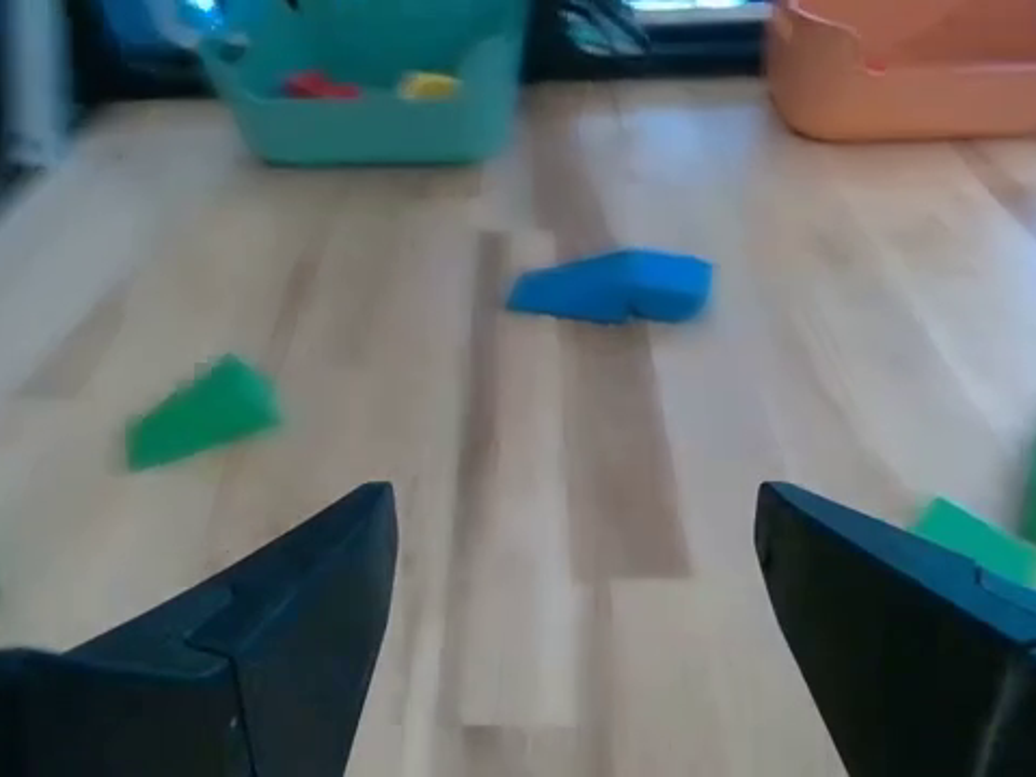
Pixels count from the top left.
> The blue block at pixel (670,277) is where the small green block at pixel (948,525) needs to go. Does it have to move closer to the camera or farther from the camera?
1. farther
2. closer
1
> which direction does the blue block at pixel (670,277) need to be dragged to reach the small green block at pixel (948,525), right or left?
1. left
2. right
2
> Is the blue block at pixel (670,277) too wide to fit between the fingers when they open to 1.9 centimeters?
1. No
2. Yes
2
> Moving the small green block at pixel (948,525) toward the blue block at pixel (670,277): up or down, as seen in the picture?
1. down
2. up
2
